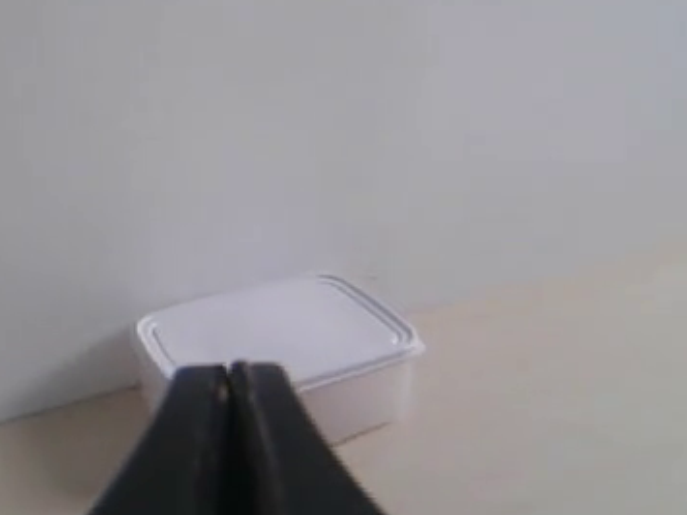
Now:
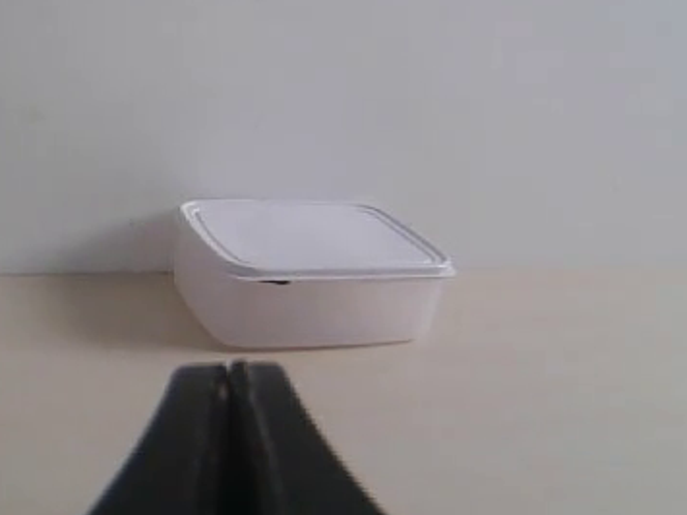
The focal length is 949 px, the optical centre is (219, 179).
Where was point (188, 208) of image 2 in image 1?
[144, 325]
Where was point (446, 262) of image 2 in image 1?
[413, 339]
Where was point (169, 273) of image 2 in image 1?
[137, 388]
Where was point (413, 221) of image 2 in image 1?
[376, 275]
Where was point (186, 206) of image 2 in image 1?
[142, 323]
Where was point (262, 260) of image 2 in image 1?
hidden
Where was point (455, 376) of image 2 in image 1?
[441, 460]
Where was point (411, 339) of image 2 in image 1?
[391, 420]
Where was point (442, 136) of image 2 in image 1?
[390, 189]
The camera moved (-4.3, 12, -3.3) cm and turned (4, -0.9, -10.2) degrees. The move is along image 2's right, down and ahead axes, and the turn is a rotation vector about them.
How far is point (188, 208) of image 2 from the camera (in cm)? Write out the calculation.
Same point in image 1: (144, 325)
Lens distortion: small
With the camera's turn undone = (144, 325) rotated by (-4, 0.9, 10.2) degrees = (127, 379)
Disparity in y = 379 - 208 = 171 px
Pixels from centre = 379 - 179 = 200 px
Depth = (focal length · move down - pixels from centre · move ahead) / disparity = (949 · 12 - 200 · (-3.3)) / 171 = (11388 - (-660)) / 171 = 12048 / 171 = 70.5 cm
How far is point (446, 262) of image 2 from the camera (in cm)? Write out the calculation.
Same point in image 1: (413, 339)
Lens distortion: small
With the camera's turn undone = (413, 339) rotated by (-4, 0.9, 10.2) degrees = (394, 442)
Disparity in y = 442 - 262 = 180 px
Pixels from centre = 442 - 179 = 263 px
Depth = (focal length · move down - pixels from centre · move ahead) / disparity = (949 · 12 - 263 · (-3.3)) / 180 = (11388 - (-867.9)) / 180 = 12255.9 / 180 = 68.1 cm
